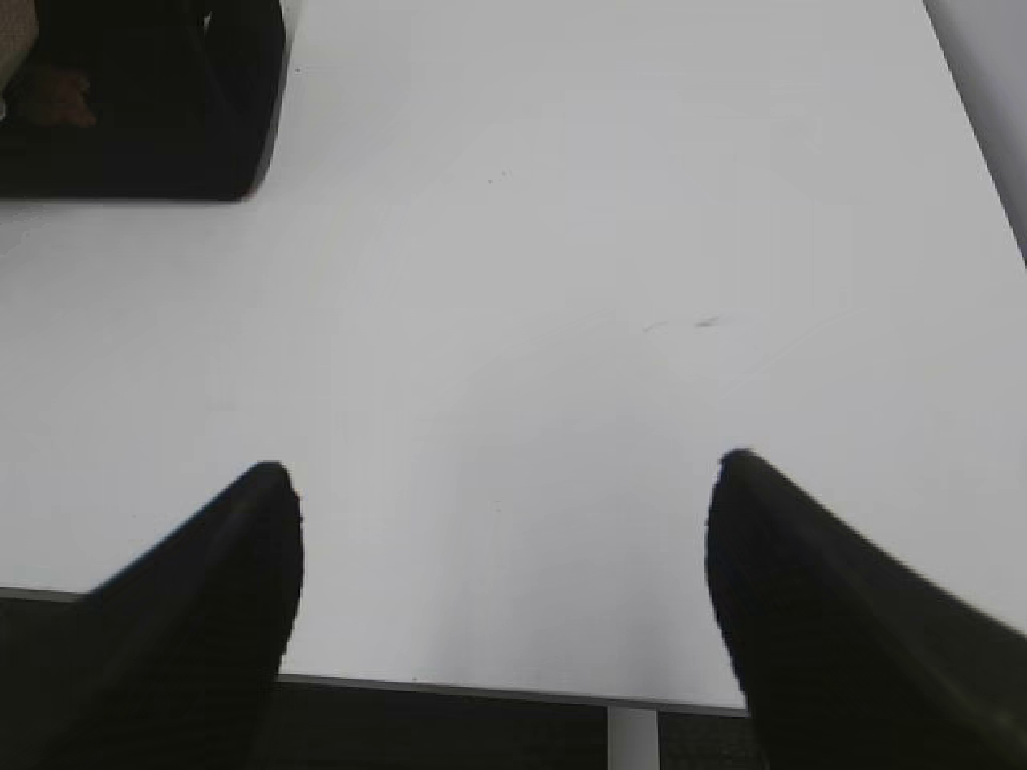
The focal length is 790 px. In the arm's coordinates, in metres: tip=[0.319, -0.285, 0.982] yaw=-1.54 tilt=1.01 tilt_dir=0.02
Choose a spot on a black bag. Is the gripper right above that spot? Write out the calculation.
Black bag: at (145, 98)
Spot straight below the gripper: (492, 730)
Offset right in the image: about -0.171 m
Offset up in the image: about 0.282 m
Image right, in the arm's axes = (cos(yaw), sin(yaw)) = (cos(-1.54), sin(-1.54)) = (0.031, -1.000)
Image up, in the arm's axes = (-sin(yaw), cos(yaw)) = (1.000, 0.031)
Move = offset right * image right + offset up * image up = -0.171 * (0.031, -1.000) + 0.282 * (1.000, 0.031) = (0.277, 0.180) m
New position = tip + move = (0.319, -0.285) + (0.277, 0.180) = (0.596, -0.105) m
Length of the move = sqrt(0.277^2 + 0.180^2) = 0.330 m
Lined up (within 0.02 m)? 0.330 >= 0.02, so no
